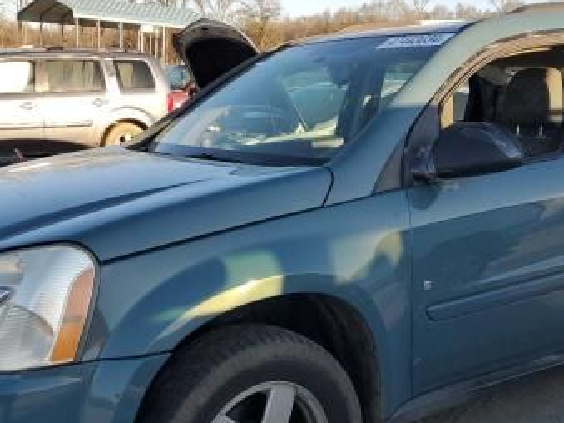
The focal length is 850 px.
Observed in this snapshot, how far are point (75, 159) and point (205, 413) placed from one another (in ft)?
5.08

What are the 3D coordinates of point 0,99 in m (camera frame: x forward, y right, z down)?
(11.81, -3.78, -1.50)

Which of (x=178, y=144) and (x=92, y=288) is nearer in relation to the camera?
(x=92, y=288)

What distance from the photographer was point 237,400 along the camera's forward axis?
2534 mm

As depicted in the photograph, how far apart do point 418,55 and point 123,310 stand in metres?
1.58

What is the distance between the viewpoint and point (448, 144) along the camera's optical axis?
298 centimetres

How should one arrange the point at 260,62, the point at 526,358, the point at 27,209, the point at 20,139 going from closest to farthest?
the point at 27,209, the point at 526,358, the point at 260,62, the point at 20,139

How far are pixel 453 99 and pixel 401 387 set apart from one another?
114cm

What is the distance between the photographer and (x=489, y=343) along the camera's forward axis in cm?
315

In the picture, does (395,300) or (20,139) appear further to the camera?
(20,139)

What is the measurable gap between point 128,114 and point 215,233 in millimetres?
10182

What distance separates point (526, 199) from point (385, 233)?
0.68 metres

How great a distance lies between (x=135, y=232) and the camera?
245 centimetres

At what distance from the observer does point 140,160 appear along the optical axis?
343 centimetres

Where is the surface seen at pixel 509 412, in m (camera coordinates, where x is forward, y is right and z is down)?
(3.88, 1.07, 0.94)

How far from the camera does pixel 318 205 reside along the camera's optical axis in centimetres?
276

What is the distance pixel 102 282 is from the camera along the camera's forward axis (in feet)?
7.70

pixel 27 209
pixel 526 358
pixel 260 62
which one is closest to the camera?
pixel 27 209

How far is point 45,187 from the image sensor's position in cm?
299

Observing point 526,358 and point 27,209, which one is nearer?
point 27,209

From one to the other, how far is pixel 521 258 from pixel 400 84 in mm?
794

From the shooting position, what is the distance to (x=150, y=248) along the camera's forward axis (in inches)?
96.1

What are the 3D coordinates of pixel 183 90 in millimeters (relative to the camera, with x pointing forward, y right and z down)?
(14881, -1673, -2052)
